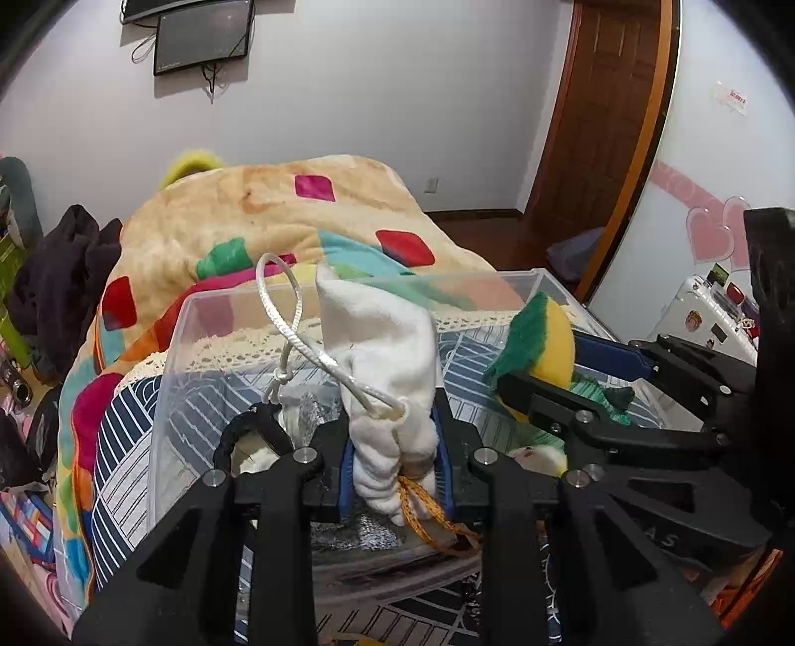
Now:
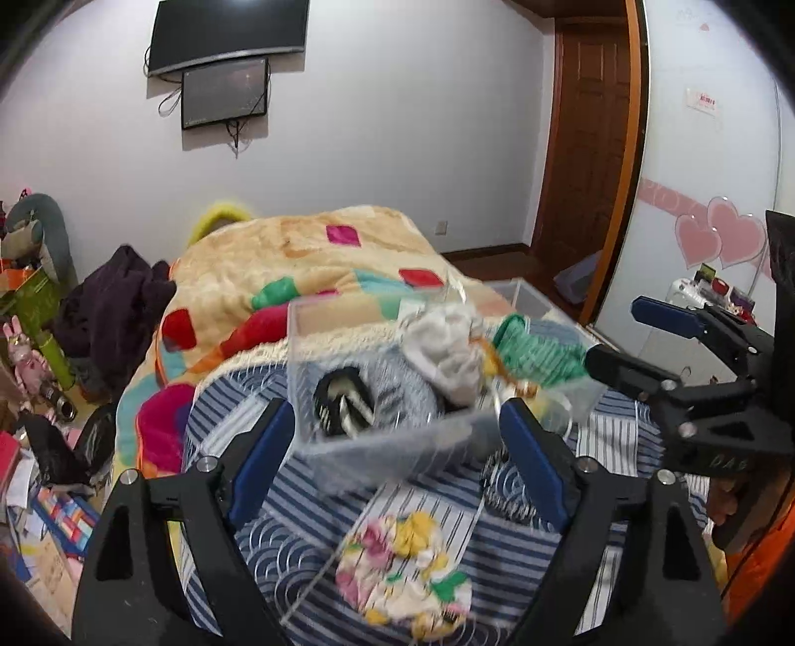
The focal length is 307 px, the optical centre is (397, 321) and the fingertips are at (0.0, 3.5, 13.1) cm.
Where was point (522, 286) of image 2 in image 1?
[545, 276]
